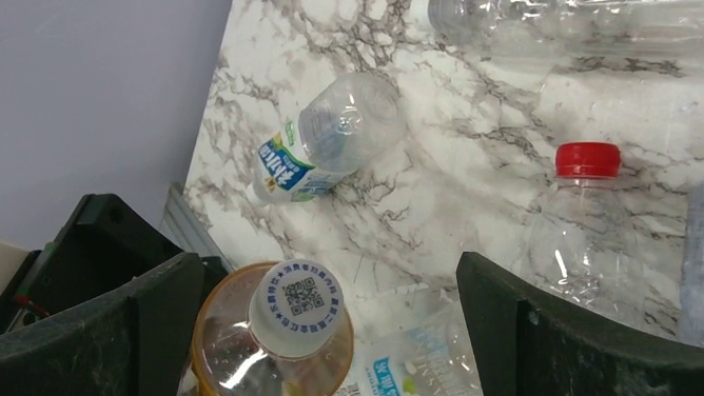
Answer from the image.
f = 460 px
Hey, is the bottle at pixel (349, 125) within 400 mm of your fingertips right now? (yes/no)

yes

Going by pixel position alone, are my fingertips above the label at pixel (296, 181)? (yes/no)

no

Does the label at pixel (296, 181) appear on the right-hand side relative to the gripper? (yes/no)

no

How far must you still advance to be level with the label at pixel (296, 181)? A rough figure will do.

197 mm

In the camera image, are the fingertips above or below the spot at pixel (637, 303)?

above

